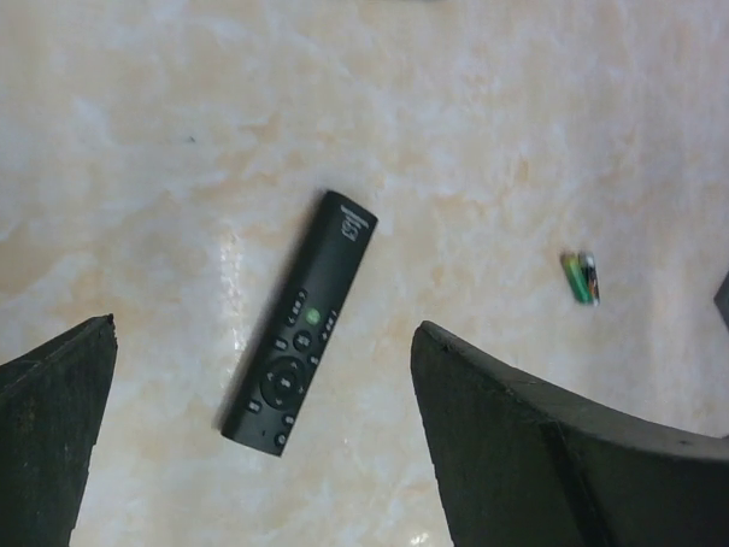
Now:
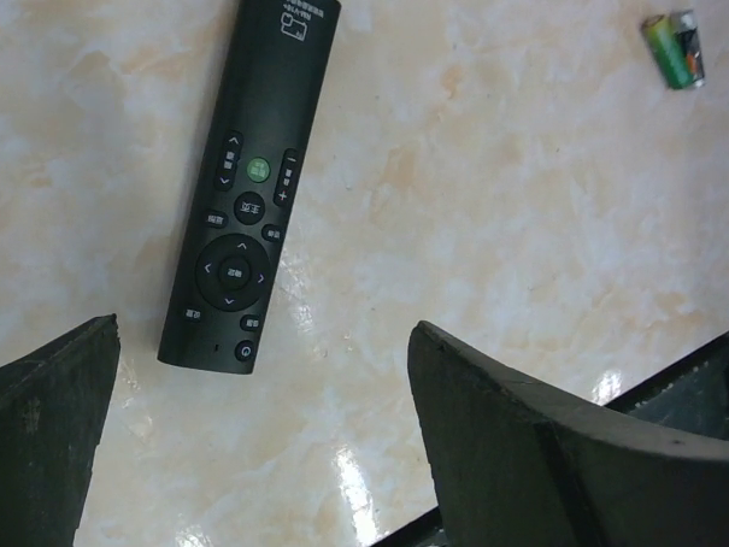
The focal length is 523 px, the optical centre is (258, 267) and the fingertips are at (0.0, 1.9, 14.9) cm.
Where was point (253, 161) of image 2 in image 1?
[311, 311]
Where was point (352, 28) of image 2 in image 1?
[381, 233]
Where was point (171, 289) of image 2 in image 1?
[240, 387]
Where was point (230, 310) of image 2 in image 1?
[278, 408]
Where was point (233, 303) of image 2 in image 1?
[280, 403]
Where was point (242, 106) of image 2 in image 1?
[309, 274]
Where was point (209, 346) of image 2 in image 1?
[259, 431]
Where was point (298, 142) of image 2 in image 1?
[339, 302]
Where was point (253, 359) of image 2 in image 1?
[283, 447]
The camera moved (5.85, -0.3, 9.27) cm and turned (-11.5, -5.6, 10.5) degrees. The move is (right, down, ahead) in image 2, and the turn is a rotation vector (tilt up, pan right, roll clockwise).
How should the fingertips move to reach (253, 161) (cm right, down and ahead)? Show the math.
Same point in image 1: (311, 311)
Lens distortion: small
Without the rotation = (311, 311) rotated by (11.5, 5.6, -10.5) degrees = (361, 191)
Shift in x = 361 − 253 = 108 px
Pixels from centre = 361 − 258 = 103 px
Depth = (focal length × move right − pixels from centre × move ahead) ÷ shift = (523 × 5.85 − 103 × 9.27) ÷ 108 = (3059.55 − 954.81) ÷ 108 = 2104.74 ÷ 108 = 19.5 cm
Right of the camera = (x − centre x) × depth ÷ focal length = (253 − 258) × 19.5 ÷ 523 = -0.2 cm
Down from the camera = (y − centre y) × depth ÷ focal length = (161 − 267) × 19.5 ÷ 523 = -4.0 cm
Offset = (right, down, depth) − fingertips = (-0.2, -4.0, 19.5) − (0.0, 1.9, 14.9) = (-0.2, -5.9, 4.6) cm
Would the fingertips close on that exact spot? no
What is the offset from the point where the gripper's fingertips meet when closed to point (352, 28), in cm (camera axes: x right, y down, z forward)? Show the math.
Same point in image 1: (381, 233)
Lens distortion: small
Without the rotation = (381, 233) rotated by (11.5, 5.6, -10.5) degrees = (423, 94)
Shift in x = 423 − 352 = 71 px
Pixels from centre = 423 − 258 = 165 px
Depth = (focal length × move right − pixels from centre × move ahead) ÷ shift = (523 × 5.85 − 165 × 9.27) ÷ 71 = (3059.55 − 1529.55) ÷ 71 = 1530 ÷ 71 = 21.5 cm
Right of the camera = (x − centre x) × depth ÷ focal length = (352 − 258) × 21.5 ÷ 523 = 3.9 cm
Down from the camera = (y − centre y) × depth ÷ focal length = (28 − 267) × 21.5 ÷ 523 = -9.8 cm
Offset = (right, down, depth) − fingertips = (3.9, -9.8, 21.5) − (0.0, 1.9, 14.9) = (3.9, -11.7, 6.6) cm
Would the fingertips close on that exact spot? no
